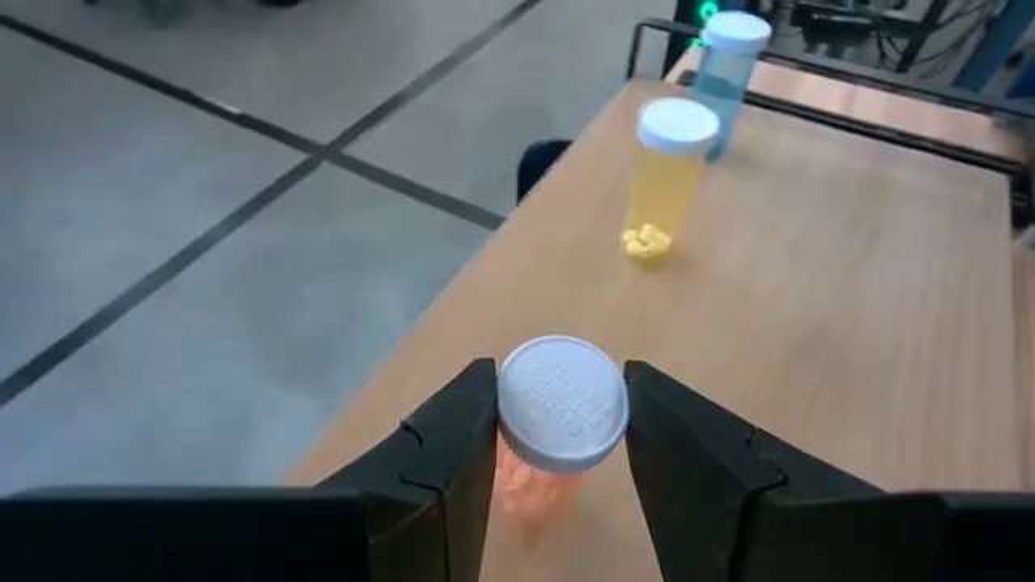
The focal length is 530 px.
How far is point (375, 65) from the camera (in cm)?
223.4
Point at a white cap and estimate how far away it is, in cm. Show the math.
Position in the image: (561, 382)
Edges: (563, 337), (563, 472)
Size in the image = 472 - 337 = 135 px
Actual size: about 2.7 cm
Distance from the camera = focal length * actual size / size in the image = 530 * 2.7 / 135 = 10.6 cm
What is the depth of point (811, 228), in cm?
22.4
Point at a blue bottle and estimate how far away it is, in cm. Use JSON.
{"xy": [738, 33], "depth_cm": 21.6}
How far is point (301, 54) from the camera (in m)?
2.298
